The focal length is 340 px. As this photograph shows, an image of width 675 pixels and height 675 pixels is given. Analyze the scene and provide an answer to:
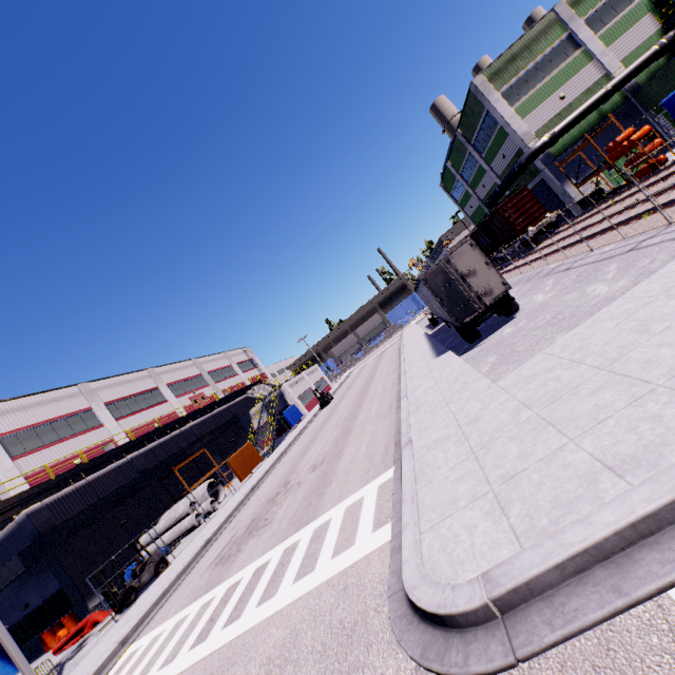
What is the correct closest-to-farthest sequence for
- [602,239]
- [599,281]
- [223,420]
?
1. [599,281]
2. [602,239]
3. [223,420]

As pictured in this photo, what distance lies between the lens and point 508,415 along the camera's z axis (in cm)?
635

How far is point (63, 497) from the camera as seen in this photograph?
2266cm

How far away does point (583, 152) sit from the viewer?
1126 inches

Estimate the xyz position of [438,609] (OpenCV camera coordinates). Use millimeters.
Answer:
(1077, 2904, 3609)

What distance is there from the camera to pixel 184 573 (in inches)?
550

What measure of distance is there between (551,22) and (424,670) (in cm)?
4248

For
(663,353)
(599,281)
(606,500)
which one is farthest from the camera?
(599,281)

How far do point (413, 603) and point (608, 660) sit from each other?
6.59 feet

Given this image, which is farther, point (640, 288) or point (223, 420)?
point (223, 420)

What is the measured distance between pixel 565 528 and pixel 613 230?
50.2 ft

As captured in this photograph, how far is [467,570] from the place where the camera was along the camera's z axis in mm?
3828

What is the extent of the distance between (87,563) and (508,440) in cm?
2747

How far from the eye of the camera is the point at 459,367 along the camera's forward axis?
11812mm

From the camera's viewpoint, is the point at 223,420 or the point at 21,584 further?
the point at 223,420

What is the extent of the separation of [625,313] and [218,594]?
12088 millimetres

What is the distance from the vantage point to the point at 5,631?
1086cm

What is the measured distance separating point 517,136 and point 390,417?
29.4m

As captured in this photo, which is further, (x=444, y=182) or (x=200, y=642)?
(x=444, y=182)

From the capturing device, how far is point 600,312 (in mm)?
7586

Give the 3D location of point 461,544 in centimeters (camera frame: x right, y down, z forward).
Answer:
(156, 260, 424)

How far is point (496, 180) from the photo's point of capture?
37719 millimetres

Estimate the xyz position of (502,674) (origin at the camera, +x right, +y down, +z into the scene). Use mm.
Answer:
(1440, 2941, 2945)
